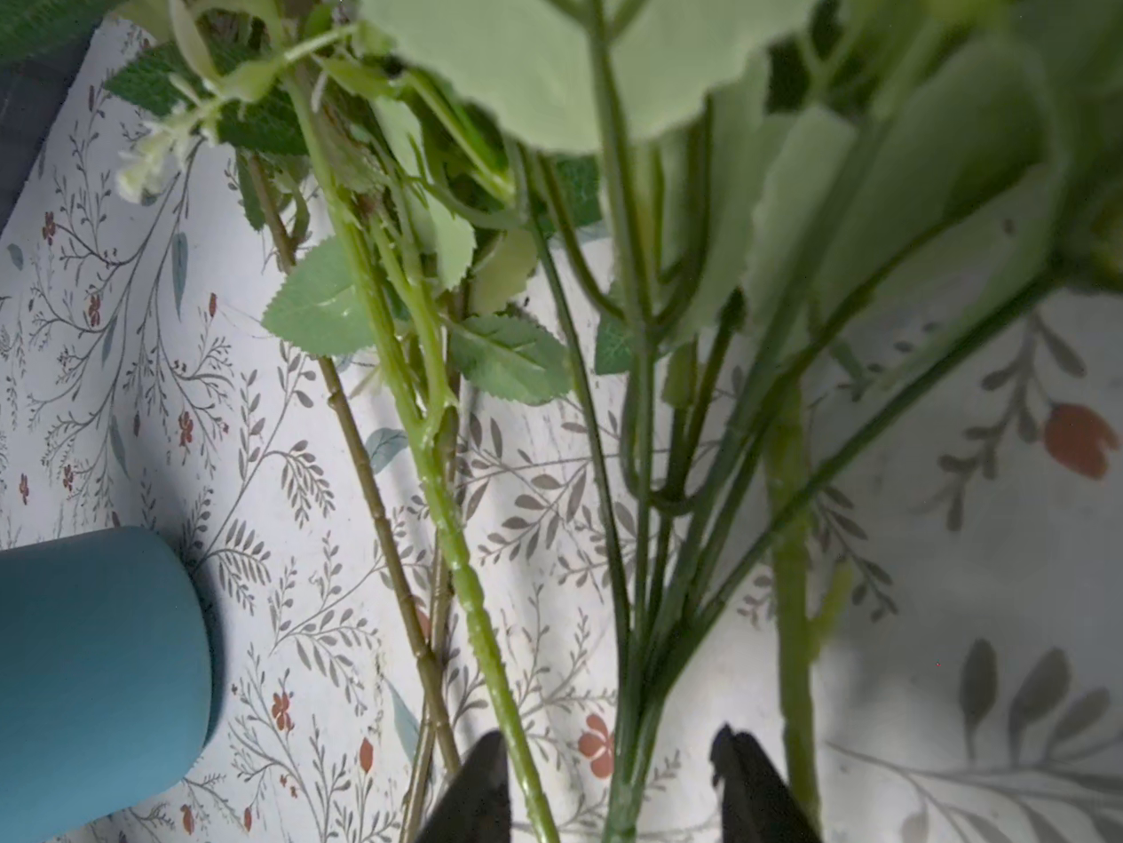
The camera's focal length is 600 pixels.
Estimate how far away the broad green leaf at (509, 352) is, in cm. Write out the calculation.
Actual size ~ 1.9 cm
Endpoints: (508, 315), (512, 400)
Size in pixels = sqrt((512 - 508)**2 + (400 - 315)**2) = 85 px
Distance from the camera = focal length * actual size / size in pixels = 600 * 1.9 / 85 = 13.4 cm
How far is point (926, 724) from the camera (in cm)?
10.0
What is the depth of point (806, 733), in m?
0.093
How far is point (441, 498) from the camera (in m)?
0.134
